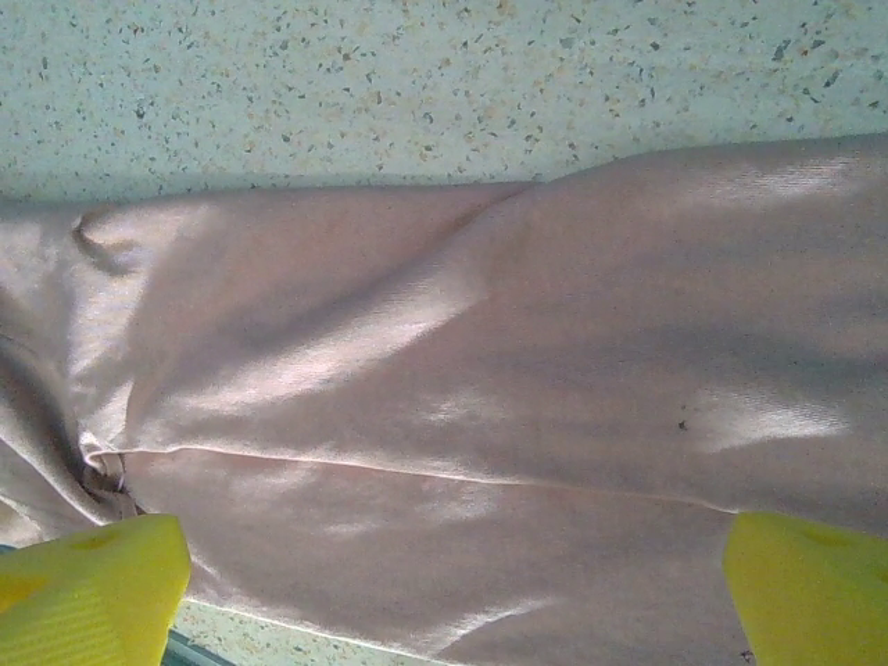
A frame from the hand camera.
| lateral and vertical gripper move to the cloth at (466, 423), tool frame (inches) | right by 0.2, then down by 2.1 |
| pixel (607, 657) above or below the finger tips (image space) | below |
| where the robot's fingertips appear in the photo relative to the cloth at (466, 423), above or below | below |
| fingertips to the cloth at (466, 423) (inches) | 4.8 |
